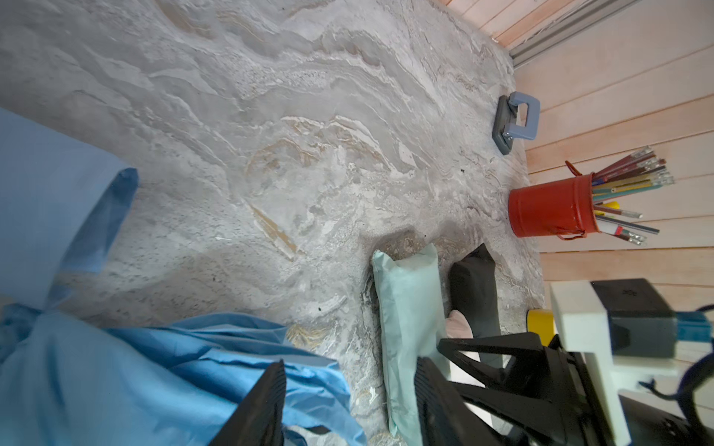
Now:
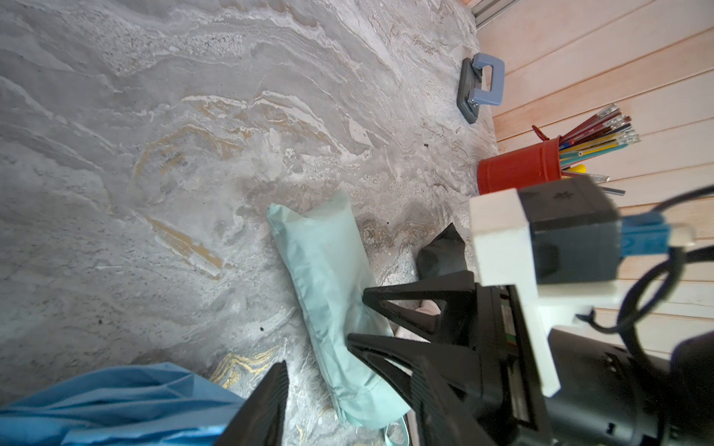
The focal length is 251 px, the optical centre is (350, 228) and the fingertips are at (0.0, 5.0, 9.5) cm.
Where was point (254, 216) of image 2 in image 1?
[322, 214]
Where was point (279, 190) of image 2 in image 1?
[341, 196]
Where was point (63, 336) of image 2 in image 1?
[191, 285]
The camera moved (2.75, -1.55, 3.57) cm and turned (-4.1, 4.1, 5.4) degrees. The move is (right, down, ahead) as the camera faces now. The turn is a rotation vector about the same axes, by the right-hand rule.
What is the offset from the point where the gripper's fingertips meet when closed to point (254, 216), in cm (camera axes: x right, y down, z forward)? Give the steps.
Match in image 1: (322, 214)
Lens distortion: small
Without the rotation = (322, 214) rotated by (4.1, -4.1, -5.4) degrees = (301, 199)
Disparity in x = 301 - 254 = 47 px
Pixels from centre = 301 - 350 = -49 px
Depth = (focal length · move right - pixels from centre · move ahead) / disparity = (251 · 2.75 - (-49) · 3.57) / 47 = (690.25 - (-174.93)) / 47 = 865.18 / 47 = 18.4 cm
Right of the camera = (x - centre x) · depth / focal length = (254 - 350) · 18.4 / 251 = -7.0 cm
Down from the camera = (y - centre y) · depth / focal length = (216 - 228) · 18.4 / 251 = -0.9 cm
Offset = (right, down, depth) - fingertips = (-7.0, -0.9, 18.4) - (0.0, 5.0, 9.5) = (-7.0, -5.9, 8.9) cm
Would the fingertips close on that exact spot? no
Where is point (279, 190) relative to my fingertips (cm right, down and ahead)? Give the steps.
Match in image 1: (341, 196)
Lens distortion: small
Without the rotation = (341, 196) rotated by (4.1, -4.1, -5.4) degrees = (319, 179)
Disparity in x = 319 - 279 = 40 px
Pixels from centre = 319 - 350 = -31 px
Depth = (focal length · move right - pixels from centre · move ahead) / disparity = (251 · 2.75 - (-31) · 3.57) / 40 = (690.25 - (-110.67)) / 40 = 800.92 / 40 = 20.0 cm
Right of the camera ≈ -5.7 cm
Down from the camera ≈ -2.8 cm
Offset = (right, down, depth) - fingertips = (-5.7, -2.8, 20.0) - (0.0, 5.0, 9.5) = (-5.7, -7.8, 10.5) cm
Would the fingertips close on that exact spot? no
